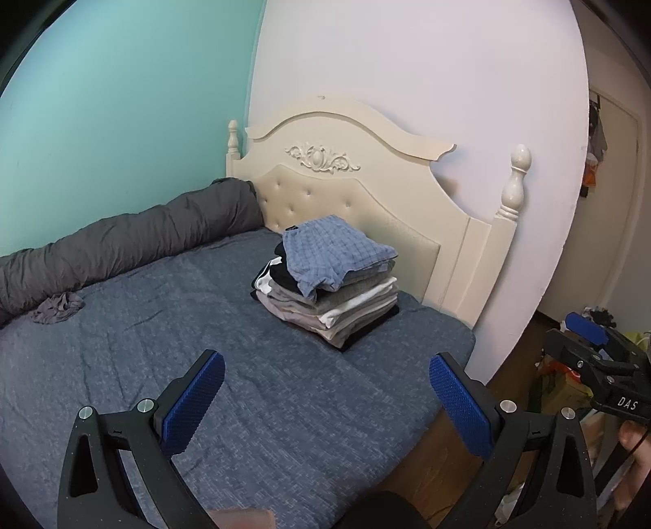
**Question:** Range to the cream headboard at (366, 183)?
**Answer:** About 76.9 centimetres.

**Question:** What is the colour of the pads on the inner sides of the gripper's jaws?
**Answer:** Bright blue

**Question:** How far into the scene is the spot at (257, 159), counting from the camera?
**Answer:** It's roughly 108.7 centimetres from the lens.

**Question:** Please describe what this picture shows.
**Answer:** The picture shows a bedroom in which a stack of folded clothes rests on a bed near its ornate headboard, with black gripper jaws in the foreground.

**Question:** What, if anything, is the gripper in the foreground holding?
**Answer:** The gripper is not holding anything, as its jaws are open and empty.

